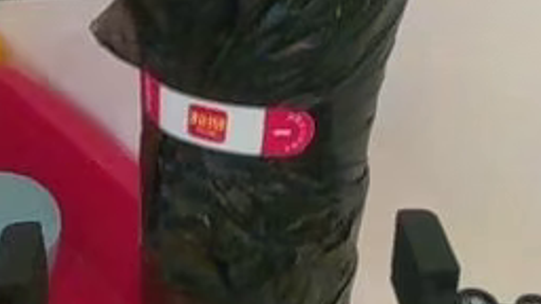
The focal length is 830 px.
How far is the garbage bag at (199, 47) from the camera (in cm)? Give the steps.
Physical size ≈ 5.2 cm
Edge pixels: (97, 36), (384, 69)
Apparent size = √((384 - 97)² + (69 - 36)²) = 289 px
Distance = focal length × physical size / apparent size = 830 × 5.2 / 289 = 14.9 cm
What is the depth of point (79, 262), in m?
0.41
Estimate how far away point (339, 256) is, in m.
0.17
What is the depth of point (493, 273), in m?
0.29
